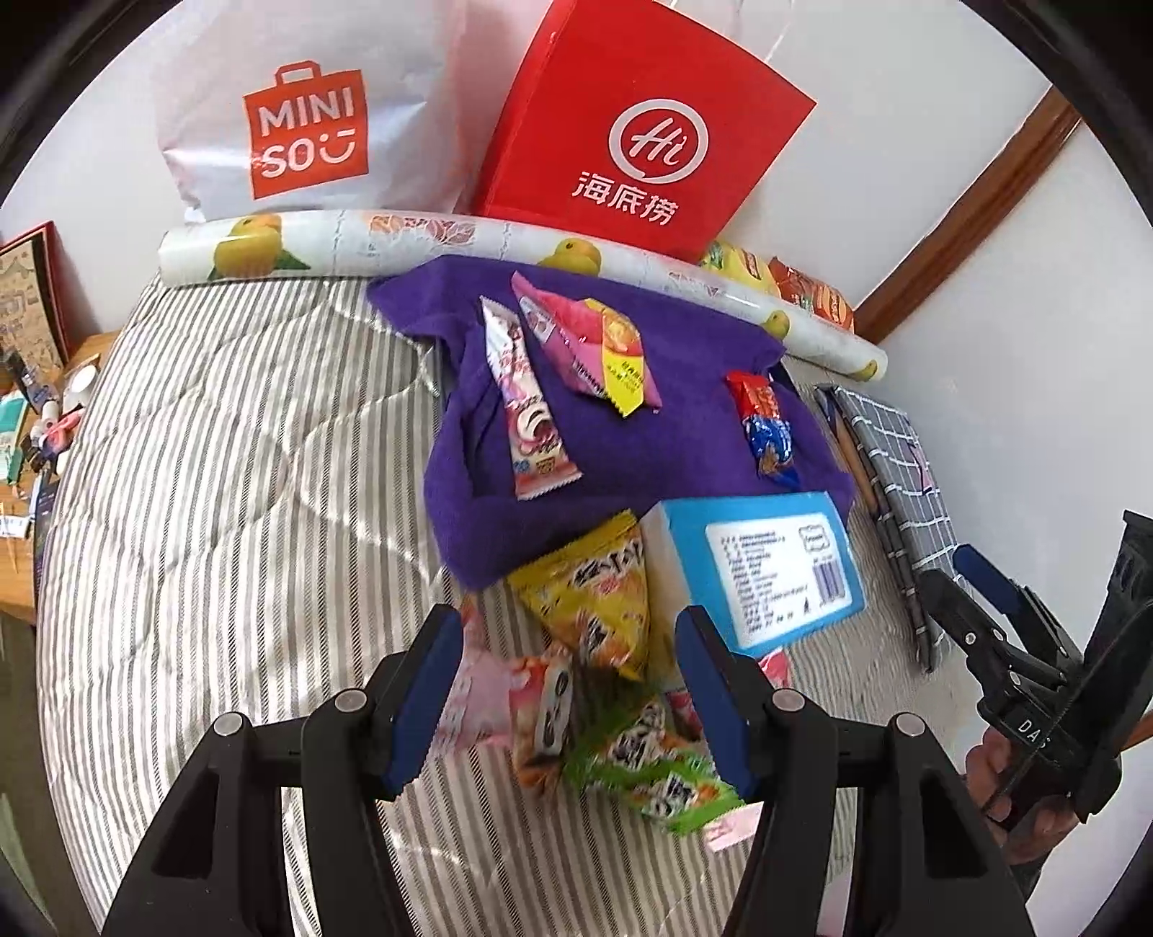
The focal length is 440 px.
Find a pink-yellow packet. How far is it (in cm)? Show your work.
Location: (598, 346)
Edges: (553, 365), (627, 316)
Size in the image = √((627 − 553)² + (365 − 316)²) = 89 px
Real size ≈ 5.4 cm
Distance from the camera = focal length × real size / size in the image = 440 × 5.4 / 89 = 26.7 cm
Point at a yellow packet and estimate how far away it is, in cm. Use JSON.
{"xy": [598, 582], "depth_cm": 19.7}
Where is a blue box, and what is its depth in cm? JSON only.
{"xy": [770, 562], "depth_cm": 21.8}
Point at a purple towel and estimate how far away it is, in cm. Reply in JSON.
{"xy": [649, 469], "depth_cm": 29.0}
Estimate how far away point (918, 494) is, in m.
0.45
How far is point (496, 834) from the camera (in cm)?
15.9
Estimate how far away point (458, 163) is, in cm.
27.4
